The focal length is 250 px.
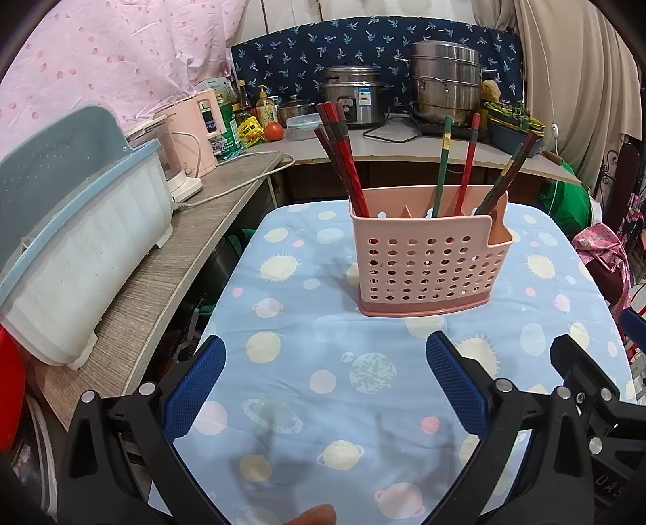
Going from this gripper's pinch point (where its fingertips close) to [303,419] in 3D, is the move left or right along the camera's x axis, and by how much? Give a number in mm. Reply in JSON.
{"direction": "left", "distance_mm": 22}

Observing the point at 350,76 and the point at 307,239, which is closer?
the point at 307,239

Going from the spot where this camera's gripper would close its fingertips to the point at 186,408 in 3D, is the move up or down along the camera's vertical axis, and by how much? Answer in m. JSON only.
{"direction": "down", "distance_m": 0.018}

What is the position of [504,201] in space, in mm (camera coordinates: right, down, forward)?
(211, -71, 229)

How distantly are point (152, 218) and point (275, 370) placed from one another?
304mm

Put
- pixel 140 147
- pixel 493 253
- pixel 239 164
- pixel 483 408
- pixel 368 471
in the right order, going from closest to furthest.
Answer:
pixel 483 408, pixel 368 471, pixel 493 253, pixel 140 147, pixel 239 164

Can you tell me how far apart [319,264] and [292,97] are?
946 millimetres

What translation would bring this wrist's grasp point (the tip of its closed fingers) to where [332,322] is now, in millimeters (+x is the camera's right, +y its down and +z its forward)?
(10, 42, 177)

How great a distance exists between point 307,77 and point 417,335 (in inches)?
47.71

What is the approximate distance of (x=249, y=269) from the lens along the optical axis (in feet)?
1.331

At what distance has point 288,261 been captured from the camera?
0.407 meters

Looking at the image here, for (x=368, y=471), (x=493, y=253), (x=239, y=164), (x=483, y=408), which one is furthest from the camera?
(x=239, y=164)

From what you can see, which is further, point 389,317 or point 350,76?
point 350,76

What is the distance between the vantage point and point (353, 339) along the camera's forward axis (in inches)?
11.22

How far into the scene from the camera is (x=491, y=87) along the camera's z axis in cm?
62.7

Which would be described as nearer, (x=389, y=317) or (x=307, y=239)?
(x=389, y=317)

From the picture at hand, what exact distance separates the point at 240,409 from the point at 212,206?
0.386 m

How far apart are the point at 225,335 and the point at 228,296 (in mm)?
74

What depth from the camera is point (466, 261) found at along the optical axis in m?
0.232

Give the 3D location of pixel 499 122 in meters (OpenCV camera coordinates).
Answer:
(0.586, -0.465, 0.578)

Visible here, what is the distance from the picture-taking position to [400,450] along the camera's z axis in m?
0.181

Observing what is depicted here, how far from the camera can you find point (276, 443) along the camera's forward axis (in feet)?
0.666

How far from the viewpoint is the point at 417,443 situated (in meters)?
0.183

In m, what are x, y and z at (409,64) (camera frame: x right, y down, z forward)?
(0.310, -0.717, 0.647)

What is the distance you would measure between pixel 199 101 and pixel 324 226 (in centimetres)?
52.5

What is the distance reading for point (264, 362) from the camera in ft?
0.910

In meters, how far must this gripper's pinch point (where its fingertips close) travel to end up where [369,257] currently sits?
0.130
